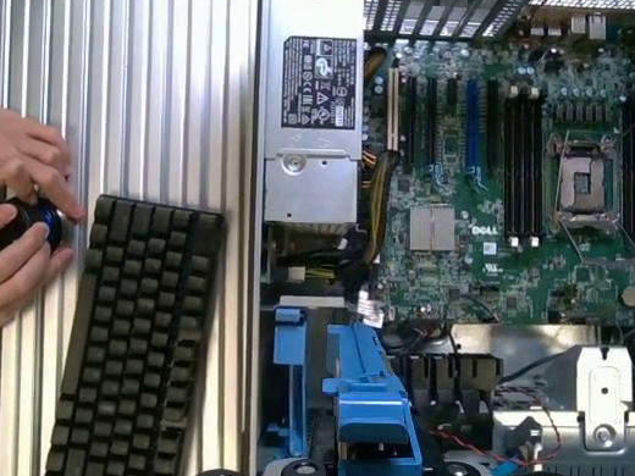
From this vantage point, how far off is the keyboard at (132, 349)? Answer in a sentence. Its depth is about 17.9 in.
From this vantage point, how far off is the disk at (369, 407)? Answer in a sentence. Its depth is about 4.3 in.
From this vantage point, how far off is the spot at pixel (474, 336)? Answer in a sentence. Its depth is about 19.0 in.
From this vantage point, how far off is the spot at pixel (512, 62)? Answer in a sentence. Its depth is about 19.3 in.
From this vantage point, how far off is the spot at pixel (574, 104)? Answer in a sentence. Its depth is about 19.2 in.
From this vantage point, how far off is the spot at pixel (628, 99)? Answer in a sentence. Its depth is about 19.2 in.
